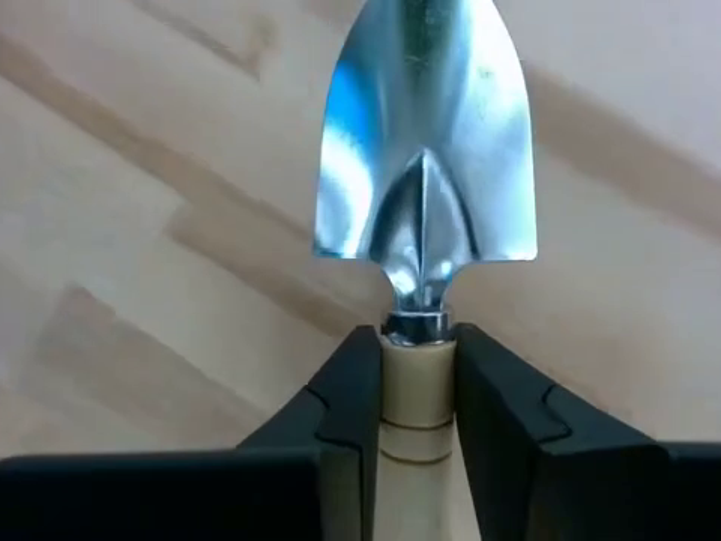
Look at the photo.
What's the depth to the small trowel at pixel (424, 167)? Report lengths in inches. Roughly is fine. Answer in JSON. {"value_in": 4}
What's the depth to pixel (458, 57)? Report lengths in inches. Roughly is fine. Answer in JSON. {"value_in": 4}
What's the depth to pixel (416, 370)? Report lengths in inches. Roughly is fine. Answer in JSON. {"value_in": 4}
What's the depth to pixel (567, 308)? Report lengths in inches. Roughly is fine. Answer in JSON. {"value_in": 5}
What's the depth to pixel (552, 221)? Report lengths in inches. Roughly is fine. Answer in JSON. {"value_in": 5}
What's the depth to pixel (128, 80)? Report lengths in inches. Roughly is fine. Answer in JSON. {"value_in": 6}
